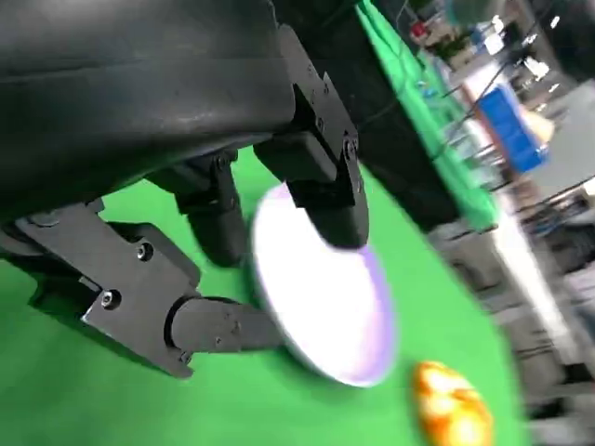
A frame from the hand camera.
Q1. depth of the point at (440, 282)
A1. 65.8 centimetres.

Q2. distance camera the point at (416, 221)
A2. 100.6 centimetres.

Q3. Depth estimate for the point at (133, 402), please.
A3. 18.4 centimetres.

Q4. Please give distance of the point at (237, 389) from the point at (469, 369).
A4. 45.8 centimetres.

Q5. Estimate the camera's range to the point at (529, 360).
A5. 279.2 centimetres.

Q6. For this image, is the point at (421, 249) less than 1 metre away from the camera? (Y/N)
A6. Y.

